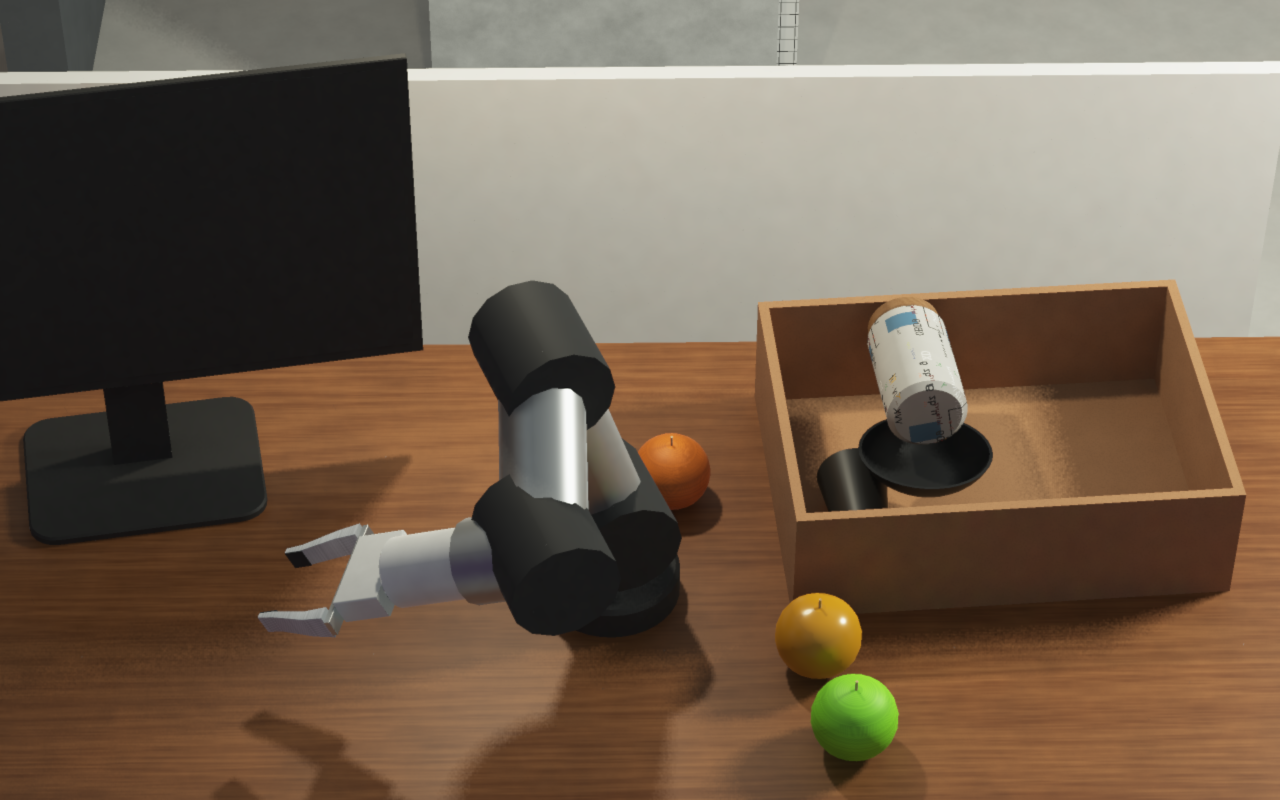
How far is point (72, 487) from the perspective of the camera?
9.927 feet

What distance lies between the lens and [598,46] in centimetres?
453.7

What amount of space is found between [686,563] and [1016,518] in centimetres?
31.3

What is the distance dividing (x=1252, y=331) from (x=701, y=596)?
1.69m

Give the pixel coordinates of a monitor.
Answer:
[194,274]

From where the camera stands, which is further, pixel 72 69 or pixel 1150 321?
pixel 72 69

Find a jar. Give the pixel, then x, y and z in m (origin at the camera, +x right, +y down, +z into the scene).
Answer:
(916, 371), at (0.251, -0.026, 2.942)

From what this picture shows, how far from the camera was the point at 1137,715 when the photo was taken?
9.271 ft

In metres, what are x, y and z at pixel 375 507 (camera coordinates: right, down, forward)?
(-0.247, 0.100, 3.021)

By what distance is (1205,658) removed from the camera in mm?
2877

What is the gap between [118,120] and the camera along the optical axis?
278.0cm

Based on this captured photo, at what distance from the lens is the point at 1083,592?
292.5 centimetres

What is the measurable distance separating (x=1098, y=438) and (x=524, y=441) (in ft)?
2.24

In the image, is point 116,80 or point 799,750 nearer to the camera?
point 799,750

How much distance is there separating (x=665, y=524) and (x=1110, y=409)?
0.53 m

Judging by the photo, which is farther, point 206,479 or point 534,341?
point 206,479

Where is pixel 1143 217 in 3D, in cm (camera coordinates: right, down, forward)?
(53.1, -19.3, 341.7)

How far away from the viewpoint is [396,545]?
270.3cm

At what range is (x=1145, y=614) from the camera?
291.8 cm
